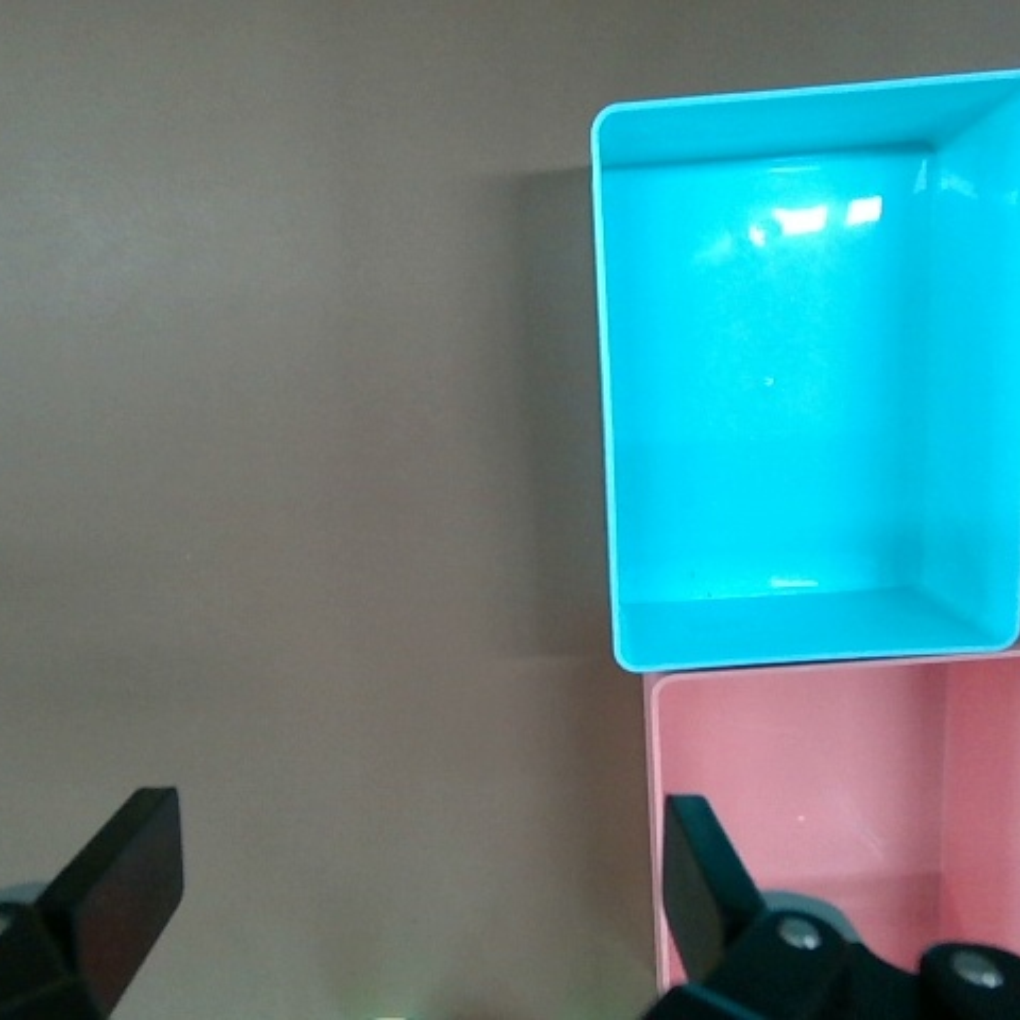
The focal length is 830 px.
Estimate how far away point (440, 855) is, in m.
0.638
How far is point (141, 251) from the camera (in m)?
0.555
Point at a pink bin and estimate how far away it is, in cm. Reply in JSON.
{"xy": [876, 787], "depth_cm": 61.1}
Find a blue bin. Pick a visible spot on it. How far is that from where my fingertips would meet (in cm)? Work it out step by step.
Where the fingertips would meet: at (429, 812), depth ≈ 16.4 cm
Blue bin: at (821, 256), depth ≈ 54.2 cm
Forward = object depth − fingertip depth = 54.2 − 16.4 = 37.8 cm
Right of the fingertips ≈ 23.5 cm
Down from the fingertips ≈ -23.0 cm
Straight-line distance = √(forward² + right² + down²) = √(37.8² + 23.5² + (-23.0)²) = 50.1 cm
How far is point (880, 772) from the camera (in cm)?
60.9
